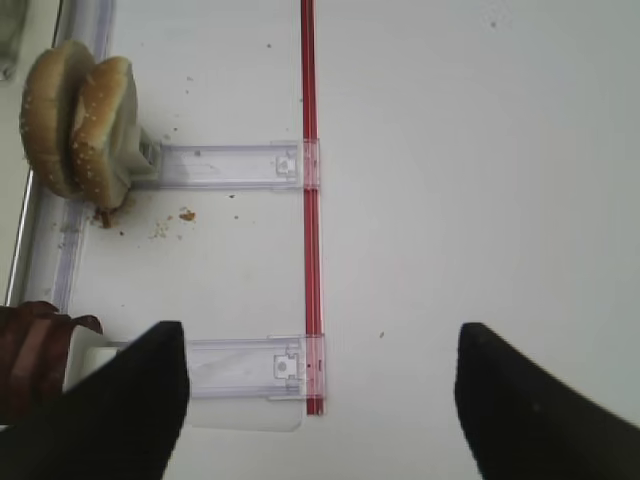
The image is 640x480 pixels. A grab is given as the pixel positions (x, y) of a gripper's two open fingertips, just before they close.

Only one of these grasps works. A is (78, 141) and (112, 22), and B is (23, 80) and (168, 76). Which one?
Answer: B

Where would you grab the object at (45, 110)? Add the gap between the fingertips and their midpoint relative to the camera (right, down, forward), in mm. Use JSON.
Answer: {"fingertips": [[13, 154], [151, 92]], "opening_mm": 85, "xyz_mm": [-141, -61, 290]}

